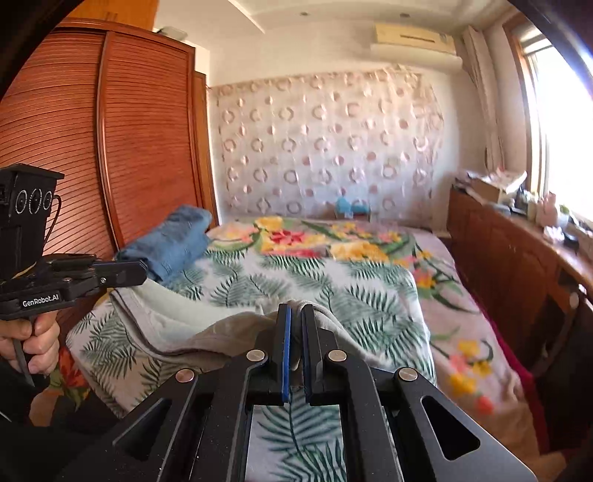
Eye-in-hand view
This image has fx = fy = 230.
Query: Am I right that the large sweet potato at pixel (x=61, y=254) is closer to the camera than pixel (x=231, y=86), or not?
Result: I can't spot any large sweet potato.
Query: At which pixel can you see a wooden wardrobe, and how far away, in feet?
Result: (x=111, y=148), 2.3 ft
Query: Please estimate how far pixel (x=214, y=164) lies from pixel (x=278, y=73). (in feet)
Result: About 3.9 ft
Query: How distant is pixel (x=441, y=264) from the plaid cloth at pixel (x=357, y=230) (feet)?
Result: I can't tell, because I don't see any plaid cloth.
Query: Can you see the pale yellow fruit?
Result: Nope
